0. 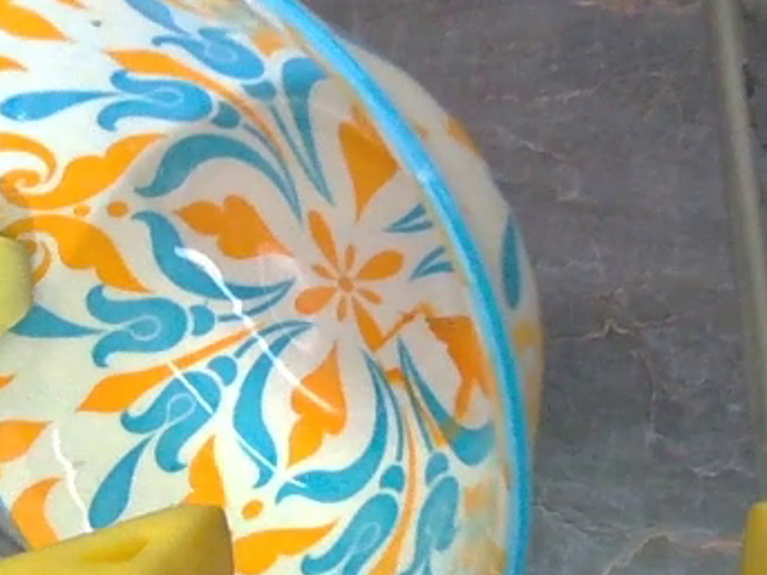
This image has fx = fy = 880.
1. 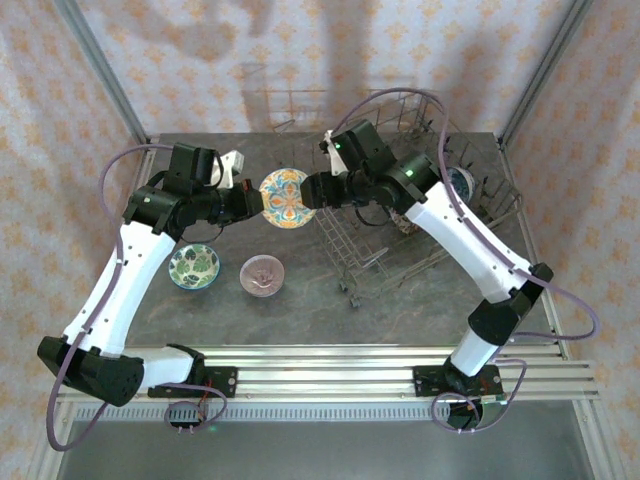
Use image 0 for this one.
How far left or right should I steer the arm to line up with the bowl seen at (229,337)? 51mm left.
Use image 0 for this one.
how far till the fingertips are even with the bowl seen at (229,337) About 76mm.
